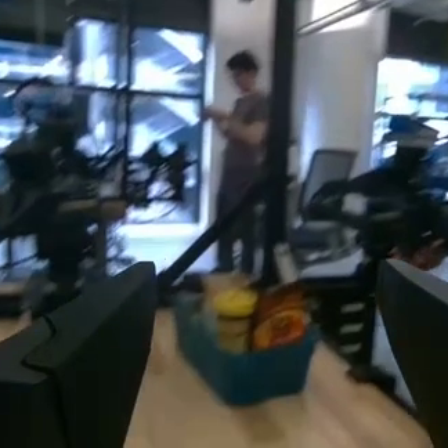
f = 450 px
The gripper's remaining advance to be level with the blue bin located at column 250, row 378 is 11.5 inches.
